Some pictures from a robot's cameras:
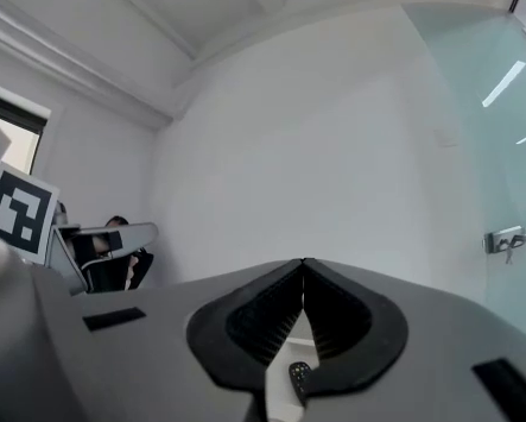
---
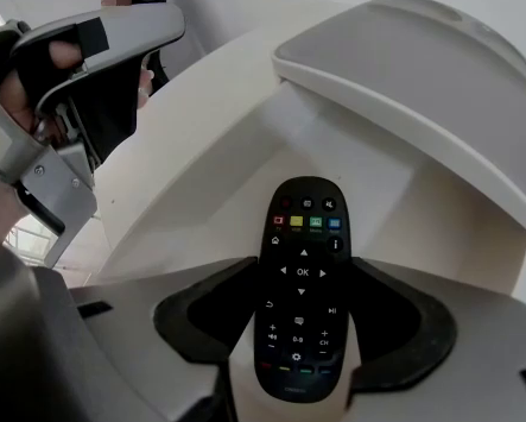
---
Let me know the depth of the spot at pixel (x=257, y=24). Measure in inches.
roughly 18.9 inches

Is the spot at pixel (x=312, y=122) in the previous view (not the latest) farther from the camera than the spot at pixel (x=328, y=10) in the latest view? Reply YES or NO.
YES

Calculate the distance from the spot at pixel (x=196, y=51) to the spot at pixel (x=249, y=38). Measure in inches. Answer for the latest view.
roughly 54.5 inches

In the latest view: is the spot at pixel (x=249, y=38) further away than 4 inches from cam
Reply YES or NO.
YES

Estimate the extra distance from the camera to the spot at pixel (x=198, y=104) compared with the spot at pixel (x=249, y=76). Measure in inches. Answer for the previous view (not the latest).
roughly 10.9 inches

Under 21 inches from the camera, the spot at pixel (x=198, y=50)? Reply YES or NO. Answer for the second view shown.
NO

